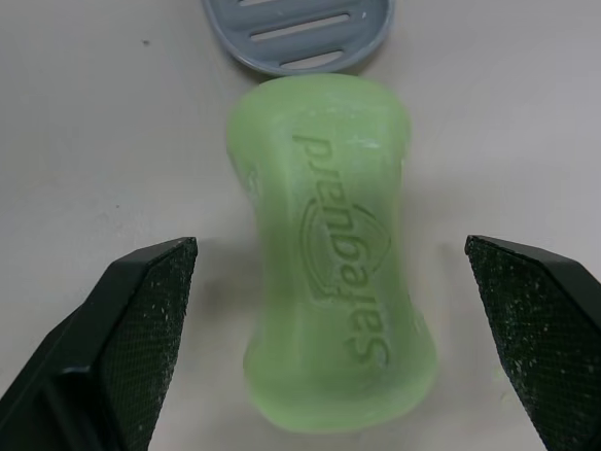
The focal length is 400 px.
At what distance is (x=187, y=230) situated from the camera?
113mm

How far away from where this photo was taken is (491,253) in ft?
0.30

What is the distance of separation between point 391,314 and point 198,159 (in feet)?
0.23

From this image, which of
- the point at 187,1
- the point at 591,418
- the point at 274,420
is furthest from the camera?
the point at 187,1

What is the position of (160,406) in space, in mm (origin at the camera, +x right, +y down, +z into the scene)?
(-27, 35, 77)

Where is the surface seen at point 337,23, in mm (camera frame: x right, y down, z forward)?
(12, -65, 129)

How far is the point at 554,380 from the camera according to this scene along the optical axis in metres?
0.07

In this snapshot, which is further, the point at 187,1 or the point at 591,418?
the point at 187,1

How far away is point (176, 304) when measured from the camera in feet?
0.29

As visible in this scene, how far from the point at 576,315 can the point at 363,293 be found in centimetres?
4.1

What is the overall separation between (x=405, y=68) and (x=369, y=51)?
0.01m

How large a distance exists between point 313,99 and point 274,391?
7.0cm

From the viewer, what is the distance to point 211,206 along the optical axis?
11.4cm

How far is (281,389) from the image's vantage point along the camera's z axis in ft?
0.29

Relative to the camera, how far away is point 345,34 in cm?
12.8

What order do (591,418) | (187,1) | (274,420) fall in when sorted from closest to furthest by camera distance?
(591,418) → (274,420) → (187,1)

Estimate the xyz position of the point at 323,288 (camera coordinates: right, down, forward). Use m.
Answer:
(0.005, 0.014, 0.091)

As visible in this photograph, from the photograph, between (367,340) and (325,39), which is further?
(325,39)

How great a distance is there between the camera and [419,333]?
98 millimetres

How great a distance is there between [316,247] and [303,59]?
66 mm

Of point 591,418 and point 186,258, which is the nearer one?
point 591,418

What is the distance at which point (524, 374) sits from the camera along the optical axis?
7.8cm

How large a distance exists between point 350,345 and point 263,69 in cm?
8.2
